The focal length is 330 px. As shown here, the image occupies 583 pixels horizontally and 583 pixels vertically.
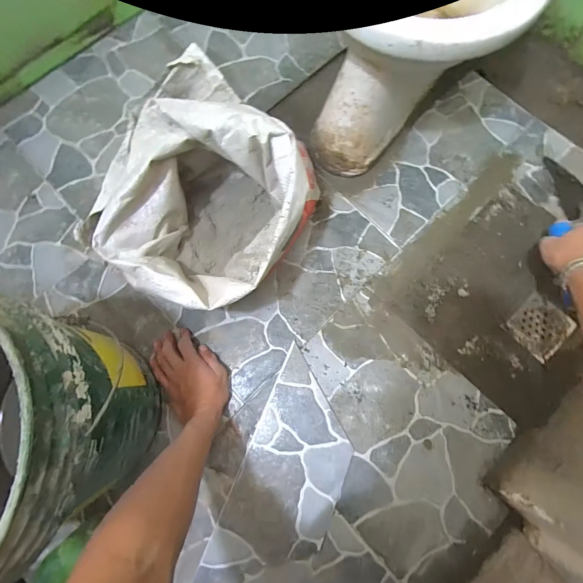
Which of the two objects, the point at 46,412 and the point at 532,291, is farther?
the point at 532,291

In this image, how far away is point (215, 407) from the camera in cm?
51.8

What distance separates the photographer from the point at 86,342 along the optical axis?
0.409m

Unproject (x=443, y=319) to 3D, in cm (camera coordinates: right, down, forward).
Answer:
(26.6, 5.0, 58.2)

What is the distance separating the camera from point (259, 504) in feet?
1.678

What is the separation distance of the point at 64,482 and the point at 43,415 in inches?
2.69

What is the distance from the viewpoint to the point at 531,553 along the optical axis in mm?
460

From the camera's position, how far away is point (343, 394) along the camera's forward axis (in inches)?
21.88

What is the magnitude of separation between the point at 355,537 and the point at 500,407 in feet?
0.999

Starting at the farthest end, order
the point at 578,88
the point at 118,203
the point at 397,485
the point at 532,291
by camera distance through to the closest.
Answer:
1. the point at 578,88
2. the point at 532,291
3. the point at 397,485
4. the point at 118,203

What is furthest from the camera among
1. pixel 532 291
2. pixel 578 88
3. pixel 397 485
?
pixel 578 88

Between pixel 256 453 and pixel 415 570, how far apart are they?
28.8 cm

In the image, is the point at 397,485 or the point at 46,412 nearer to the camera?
the point at 46,412

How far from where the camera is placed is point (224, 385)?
0.544 m

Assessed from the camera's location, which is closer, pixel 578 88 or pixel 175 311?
pixel 175 311

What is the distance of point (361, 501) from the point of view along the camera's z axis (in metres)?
0.514

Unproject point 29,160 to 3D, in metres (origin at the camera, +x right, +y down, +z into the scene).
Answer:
(-0.518, -0.259, 0.656)

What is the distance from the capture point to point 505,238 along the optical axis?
61.2 centimetres

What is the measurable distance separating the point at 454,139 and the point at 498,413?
1.676ft

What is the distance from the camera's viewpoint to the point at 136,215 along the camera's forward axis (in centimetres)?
48.5

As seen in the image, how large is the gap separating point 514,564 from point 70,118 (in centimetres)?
107.8

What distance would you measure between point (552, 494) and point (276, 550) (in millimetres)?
381

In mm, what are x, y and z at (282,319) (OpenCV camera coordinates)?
(-16, 50, 590)
